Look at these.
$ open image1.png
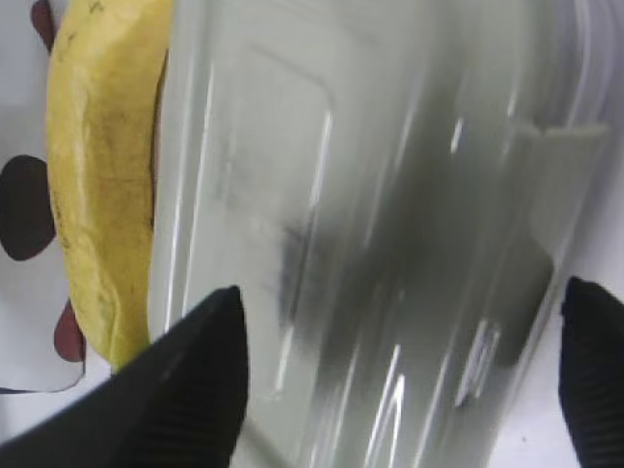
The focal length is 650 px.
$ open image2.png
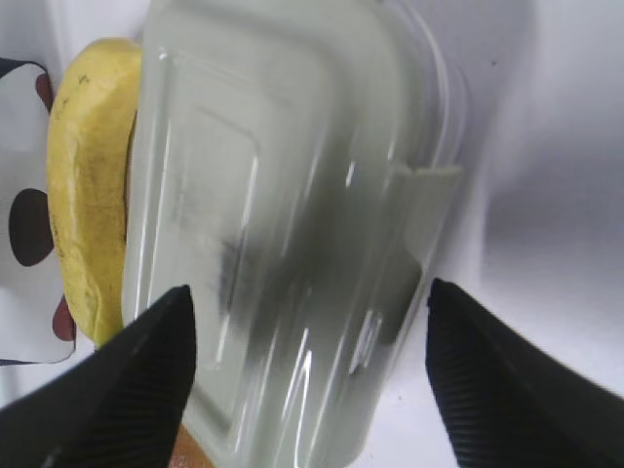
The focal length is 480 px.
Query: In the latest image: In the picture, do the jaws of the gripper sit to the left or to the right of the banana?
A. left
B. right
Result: B
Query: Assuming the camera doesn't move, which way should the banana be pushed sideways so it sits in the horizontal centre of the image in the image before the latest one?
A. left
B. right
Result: B
